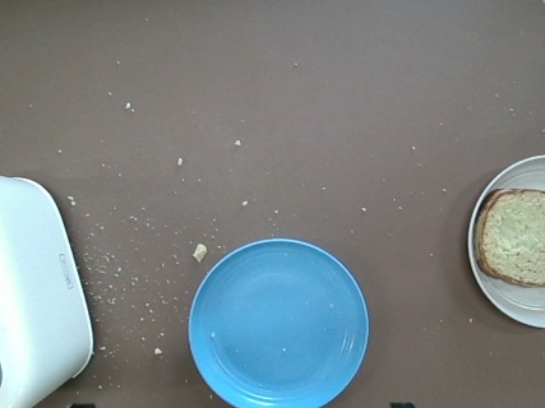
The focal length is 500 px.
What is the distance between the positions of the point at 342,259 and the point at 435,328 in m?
0.136

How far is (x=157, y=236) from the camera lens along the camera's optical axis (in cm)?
56.1

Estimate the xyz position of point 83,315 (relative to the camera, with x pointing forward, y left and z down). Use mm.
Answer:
(525, 202, 120)

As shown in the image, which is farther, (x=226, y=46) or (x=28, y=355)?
(x=226, y=46)

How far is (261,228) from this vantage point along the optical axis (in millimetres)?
566

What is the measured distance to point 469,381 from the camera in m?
0.566

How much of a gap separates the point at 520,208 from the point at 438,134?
0.124 m

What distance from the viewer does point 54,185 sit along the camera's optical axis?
1.834 ft

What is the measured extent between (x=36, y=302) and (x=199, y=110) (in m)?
0.269

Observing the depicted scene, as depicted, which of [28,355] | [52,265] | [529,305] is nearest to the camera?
[28,355]

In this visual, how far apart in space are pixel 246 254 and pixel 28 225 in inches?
8.67

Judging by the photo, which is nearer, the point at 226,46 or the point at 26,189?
the point at 26,189

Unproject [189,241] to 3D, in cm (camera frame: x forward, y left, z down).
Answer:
(56.2, 9.4, 4.3)

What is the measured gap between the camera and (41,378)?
41.4 cm

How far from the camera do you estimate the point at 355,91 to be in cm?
57.7

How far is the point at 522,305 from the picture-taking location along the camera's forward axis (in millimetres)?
562

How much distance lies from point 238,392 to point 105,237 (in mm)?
229

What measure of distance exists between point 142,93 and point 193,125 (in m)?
0.068

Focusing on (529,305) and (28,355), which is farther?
(529,305)

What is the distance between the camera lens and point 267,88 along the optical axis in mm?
574

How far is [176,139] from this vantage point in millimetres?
567

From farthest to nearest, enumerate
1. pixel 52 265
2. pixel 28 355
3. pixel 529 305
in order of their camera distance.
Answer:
pixel 529 305, pixel 52 265, pixel 28 355

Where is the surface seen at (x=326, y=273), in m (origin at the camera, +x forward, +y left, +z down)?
(0.553, -0.060, 0.078)
